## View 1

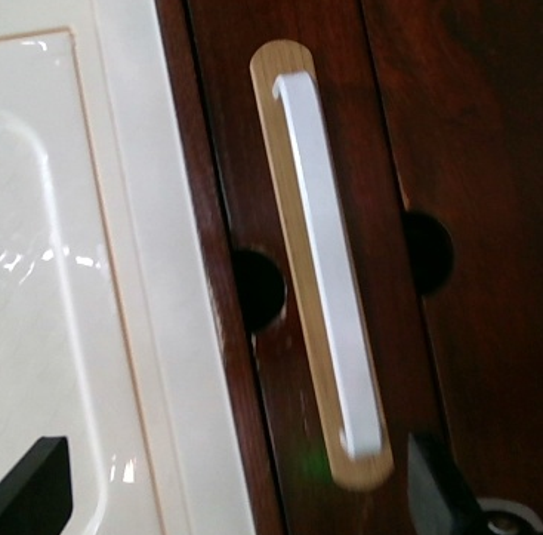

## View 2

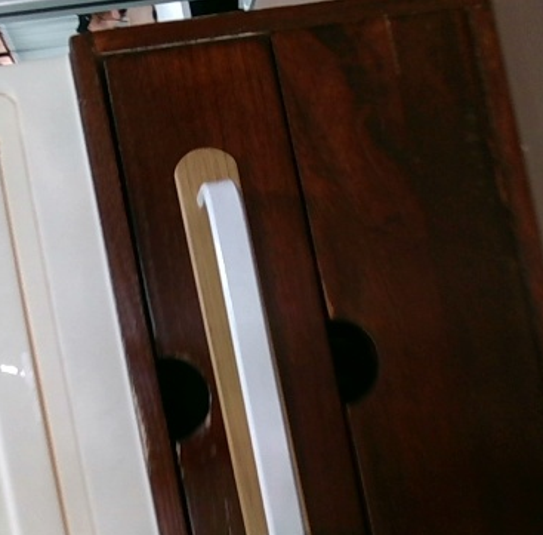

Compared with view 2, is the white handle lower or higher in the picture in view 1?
higher
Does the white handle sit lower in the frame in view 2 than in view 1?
yes
